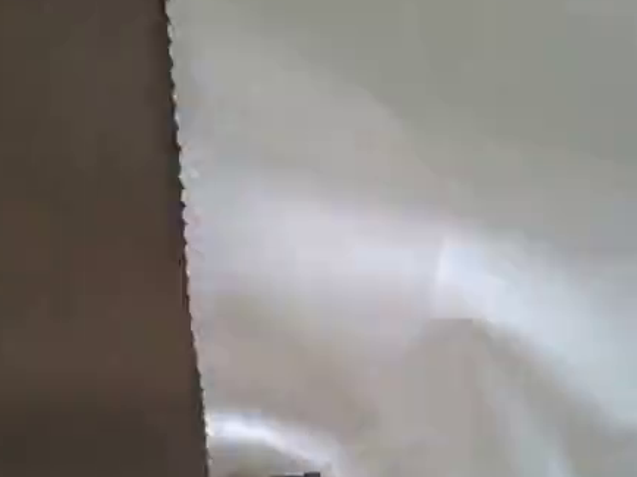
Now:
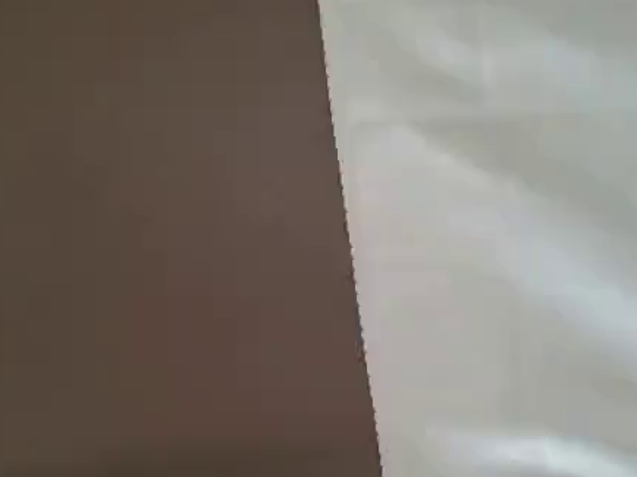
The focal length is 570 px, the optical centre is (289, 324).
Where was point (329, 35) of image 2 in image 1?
out of view
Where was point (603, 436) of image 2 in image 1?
[508, 245]
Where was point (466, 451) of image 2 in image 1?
[317, 242]
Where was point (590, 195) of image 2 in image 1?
out of view
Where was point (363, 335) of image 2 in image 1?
[167, 30]
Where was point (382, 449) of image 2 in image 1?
[187, 225]
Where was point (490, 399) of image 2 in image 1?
[360, 168]
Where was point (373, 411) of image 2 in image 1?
[177, 160]
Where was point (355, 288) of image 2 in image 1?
out of view
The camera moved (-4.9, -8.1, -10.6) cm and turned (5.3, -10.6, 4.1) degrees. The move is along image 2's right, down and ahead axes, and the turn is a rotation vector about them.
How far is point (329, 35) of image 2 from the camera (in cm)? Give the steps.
In image 1: out of view, so can't triangulate
Depth ~ 29.4 cm
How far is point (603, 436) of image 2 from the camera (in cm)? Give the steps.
In image 1: (508, 245)
Lens distortion: small
Without the rotation = (508, 245) rotated by (-5.3, 10.6, -4.1) degrees = (632, 273)
Shift in y = 273 - 436 = -163 px
Pixels from centre = 273 - 324 = -51 px
Depth = (focal length * move down - pixels from centre * move ahead) / shift = (570 * (-8.1) - (-51) * (-10.6)) / (-163) = (-4617 - 540.6) / (-163) = -5157.6 / (-163) = 31.6 cm
